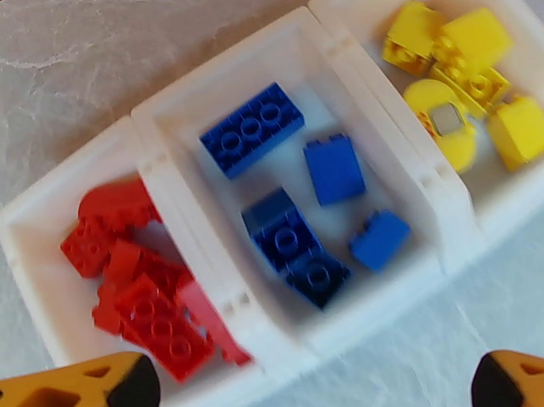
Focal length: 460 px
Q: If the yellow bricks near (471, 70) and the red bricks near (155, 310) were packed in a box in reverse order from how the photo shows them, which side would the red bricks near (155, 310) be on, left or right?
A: right
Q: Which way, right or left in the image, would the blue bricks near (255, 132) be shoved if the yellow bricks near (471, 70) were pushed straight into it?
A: left
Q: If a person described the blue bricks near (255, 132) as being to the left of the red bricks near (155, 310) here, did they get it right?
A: no
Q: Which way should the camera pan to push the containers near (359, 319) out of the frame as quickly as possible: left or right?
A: left
